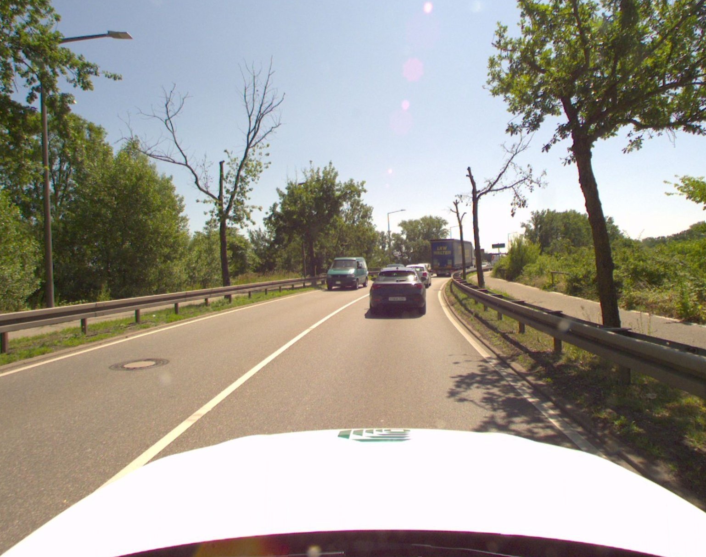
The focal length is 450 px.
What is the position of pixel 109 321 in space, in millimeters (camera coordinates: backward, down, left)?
(-12562, 1155, 6719)

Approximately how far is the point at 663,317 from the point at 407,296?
6115 mm

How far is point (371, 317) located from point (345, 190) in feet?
64.3

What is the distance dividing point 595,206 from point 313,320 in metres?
7.90

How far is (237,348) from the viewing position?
838cm

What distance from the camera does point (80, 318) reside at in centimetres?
947

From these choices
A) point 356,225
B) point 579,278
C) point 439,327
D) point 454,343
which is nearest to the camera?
point 454,343

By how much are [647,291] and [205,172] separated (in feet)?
54.2

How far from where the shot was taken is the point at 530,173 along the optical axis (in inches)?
651

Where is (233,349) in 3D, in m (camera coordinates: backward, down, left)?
(-8.37, 1.29, 2.21)

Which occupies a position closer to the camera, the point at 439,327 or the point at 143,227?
the point at 439,327

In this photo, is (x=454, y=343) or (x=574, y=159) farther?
(x=454, y=343)

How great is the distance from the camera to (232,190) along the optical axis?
18.9 metres

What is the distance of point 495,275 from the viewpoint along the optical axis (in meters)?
33.1

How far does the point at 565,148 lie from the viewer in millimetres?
6960

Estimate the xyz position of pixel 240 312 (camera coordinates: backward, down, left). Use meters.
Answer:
(-15.13, 1.12, 3.78)

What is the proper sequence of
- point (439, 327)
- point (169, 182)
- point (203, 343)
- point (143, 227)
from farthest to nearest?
point (169, 182) > point (143, 227) > point (439, 327) > point (203, 343)

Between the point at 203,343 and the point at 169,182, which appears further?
the point at 169,182

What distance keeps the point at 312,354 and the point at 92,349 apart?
4295 mm

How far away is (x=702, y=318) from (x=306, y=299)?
14.5m

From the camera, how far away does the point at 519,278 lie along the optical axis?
2508 cm

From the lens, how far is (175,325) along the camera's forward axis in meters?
11.9

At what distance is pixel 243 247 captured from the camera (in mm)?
37019
